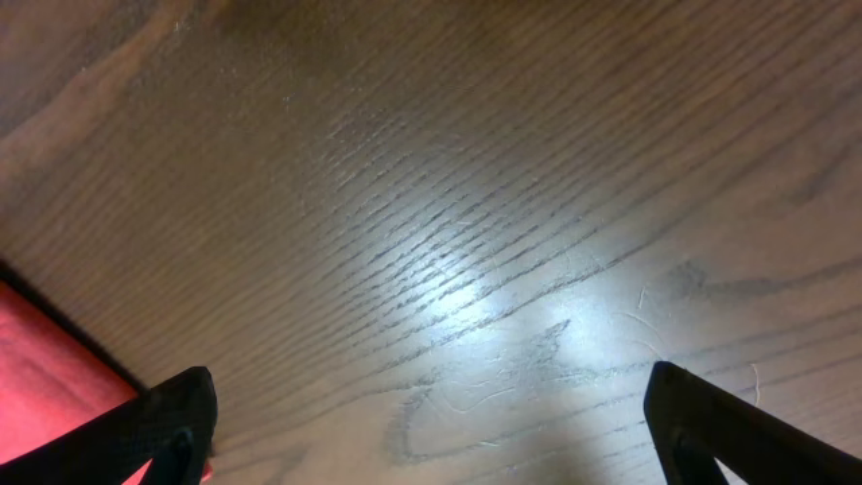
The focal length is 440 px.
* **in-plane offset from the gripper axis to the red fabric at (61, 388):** 0.187 meters left, 0.089 meters down
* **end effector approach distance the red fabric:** 0.096 meters
